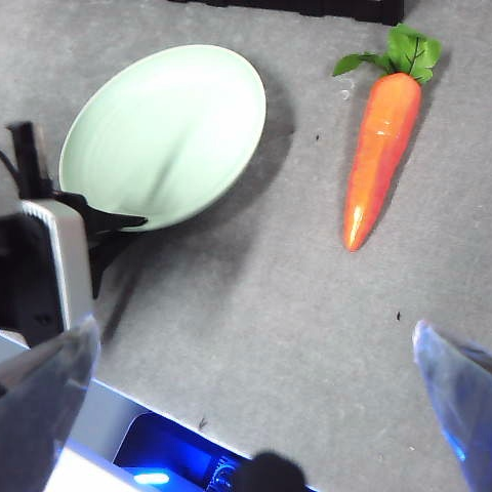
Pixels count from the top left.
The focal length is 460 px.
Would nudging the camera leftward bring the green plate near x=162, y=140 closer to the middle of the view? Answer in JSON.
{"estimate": "yes"}
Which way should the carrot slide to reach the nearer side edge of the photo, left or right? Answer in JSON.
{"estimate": "right"}
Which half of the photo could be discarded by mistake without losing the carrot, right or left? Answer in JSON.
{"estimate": "left"}
